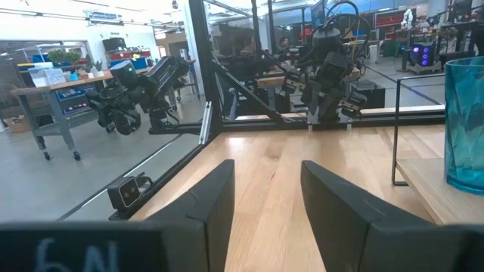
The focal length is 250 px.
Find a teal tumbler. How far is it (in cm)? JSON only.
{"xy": [464, 70], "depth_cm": 27.6}
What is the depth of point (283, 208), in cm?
40.1
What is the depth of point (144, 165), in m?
2.73
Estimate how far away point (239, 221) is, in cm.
38.1
